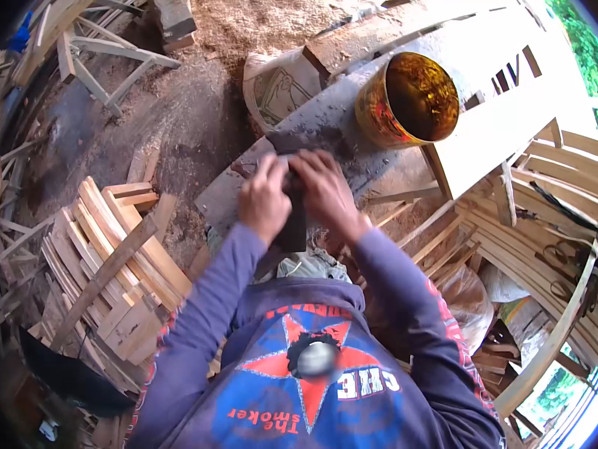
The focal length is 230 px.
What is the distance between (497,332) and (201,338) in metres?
2.777

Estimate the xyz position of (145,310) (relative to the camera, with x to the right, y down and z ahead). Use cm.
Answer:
(-53.0, 29.3, 62.0)

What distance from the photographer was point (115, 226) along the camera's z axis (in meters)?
0.721

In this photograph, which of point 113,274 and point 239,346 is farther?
point 113,274

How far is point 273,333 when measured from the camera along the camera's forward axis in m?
0.315

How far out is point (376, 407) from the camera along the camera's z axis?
173 mm

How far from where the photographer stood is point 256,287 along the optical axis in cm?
50.1

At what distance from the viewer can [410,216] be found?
1430 millimetres

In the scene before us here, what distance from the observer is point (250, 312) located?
443mm

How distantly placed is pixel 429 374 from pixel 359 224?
0.254 m

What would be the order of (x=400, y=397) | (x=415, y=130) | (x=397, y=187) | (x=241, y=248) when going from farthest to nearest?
(x=397, y=187)
(x=415, y=130)
(x=241, y=248)
(x=400, y=397)

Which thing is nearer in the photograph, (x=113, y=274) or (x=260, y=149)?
(x=260, y=149)

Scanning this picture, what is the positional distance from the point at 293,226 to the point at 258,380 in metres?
0.284

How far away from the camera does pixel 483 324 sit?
125.4 cm

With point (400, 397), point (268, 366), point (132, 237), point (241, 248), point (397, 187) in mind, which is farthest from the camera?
point (397, 187)

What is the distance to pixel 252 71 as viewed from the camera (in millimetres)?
893

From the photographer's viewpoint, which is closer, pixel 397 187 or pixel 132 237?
pixel 132 237

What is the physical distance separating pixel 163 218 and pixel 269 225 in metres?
1.149

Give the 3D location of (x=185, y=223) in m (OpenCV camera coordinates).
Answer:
(-0.679, -0.010, 1.260)

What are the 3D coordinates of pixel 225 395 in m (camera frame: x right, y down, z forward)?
(-0.085, 0.195, 0.199)

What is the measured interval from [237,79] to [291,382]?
1.379 m

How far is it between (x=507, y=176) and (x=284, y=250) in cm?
90.6

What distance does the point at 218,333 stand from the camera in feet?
1.037
